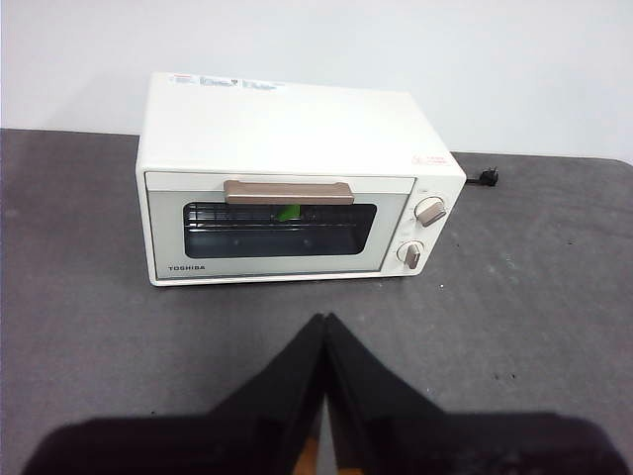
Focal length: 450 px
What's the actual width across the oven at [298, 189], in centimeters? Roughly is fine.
Approx. 36 centimeters.
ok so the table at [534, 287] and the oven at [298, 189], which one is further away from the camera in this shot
The table.
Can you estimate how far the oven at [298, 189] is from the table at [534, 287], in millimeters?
Approx. 452 millimeters.
